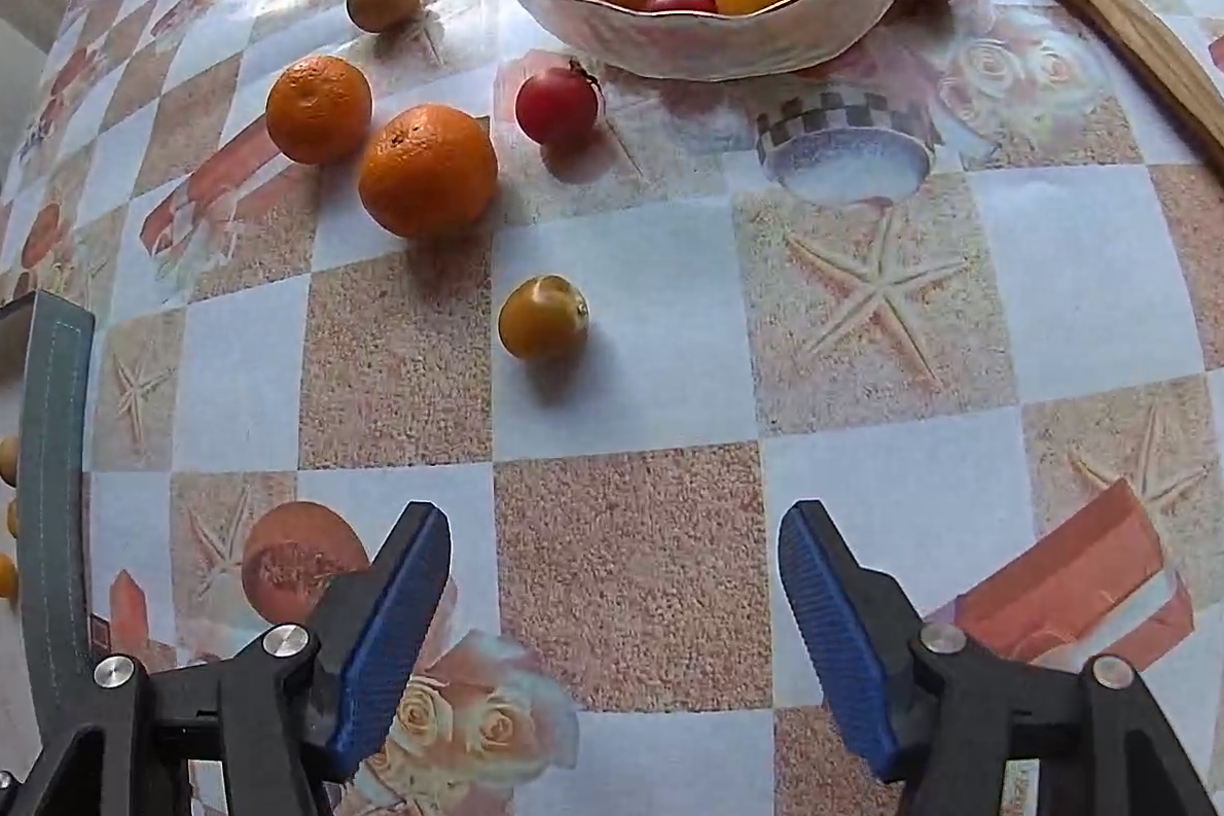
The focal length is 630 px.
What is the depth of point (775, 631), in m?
0.130
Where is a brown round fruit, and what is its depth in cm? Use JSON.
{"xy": [544, 313], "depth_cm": 14.4}
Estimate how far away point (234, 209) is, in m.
0.205
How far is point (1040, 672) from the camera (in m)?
0.064
